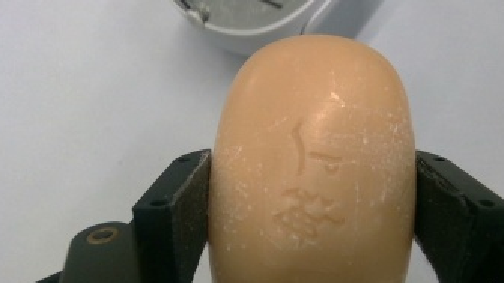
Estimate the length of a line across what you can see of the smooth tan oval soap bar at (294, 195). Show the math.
True size ≈ 5.7 cm
Endpoints: (209, 195), (414, 195)
Apparent size = 414 - 209 = 205 px
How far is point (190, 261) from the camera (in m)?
0.083
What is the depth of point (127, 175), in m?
0.187
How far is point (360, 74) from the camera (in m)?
0.089
